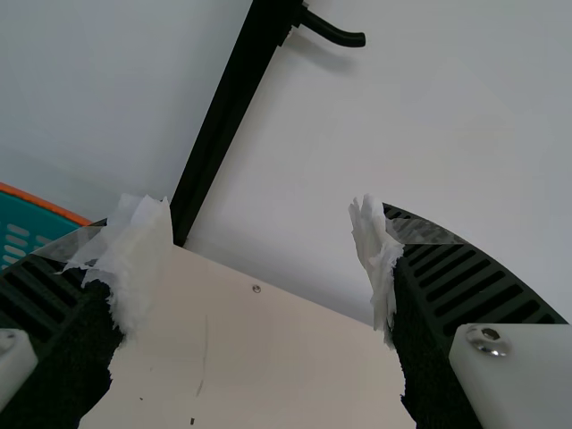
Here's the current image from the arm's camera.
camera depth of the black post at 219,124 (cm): 42.3
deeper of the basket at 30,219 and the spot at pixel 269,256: spot at pixel 269,256
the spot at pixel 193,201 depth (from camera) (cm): 49.7
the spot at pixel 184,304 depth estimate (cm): 47.0
